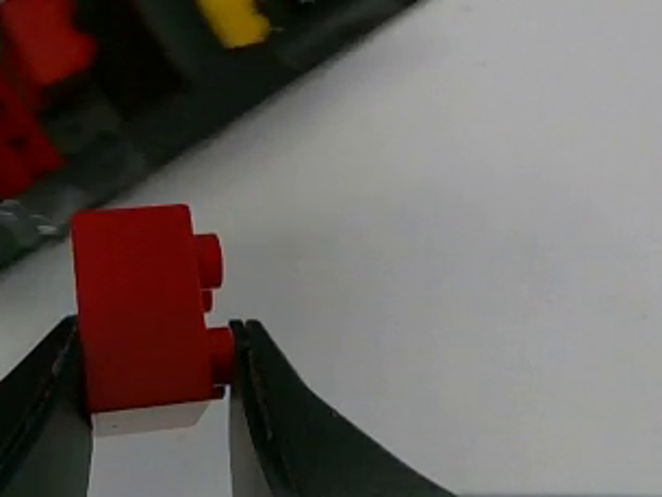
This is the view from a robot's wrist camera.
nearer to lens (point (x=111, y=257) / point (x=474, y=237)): Point (x=111, y=257).
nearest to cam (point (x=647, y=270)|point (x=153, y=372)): Point (x=153, y=372).
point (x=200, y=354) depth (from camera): 13.5 centimeters.
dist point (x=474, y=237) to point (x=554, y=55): 10.6 centimeters.
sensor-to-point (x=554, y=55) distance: 45.6 centimeters.
